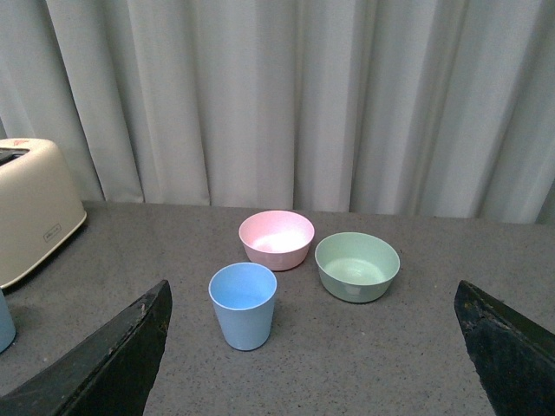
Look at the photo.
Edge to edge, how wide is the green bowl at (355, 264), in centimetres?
12 centimetres
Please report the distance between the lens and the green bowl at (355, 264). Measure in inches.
21 inches
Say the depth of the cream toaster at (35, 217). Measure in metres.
0.53 metres
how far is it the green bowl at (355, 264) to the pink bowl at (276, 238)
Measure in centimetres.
14 centimetres
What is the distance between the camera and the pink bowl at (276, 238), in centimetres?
60 centimetres
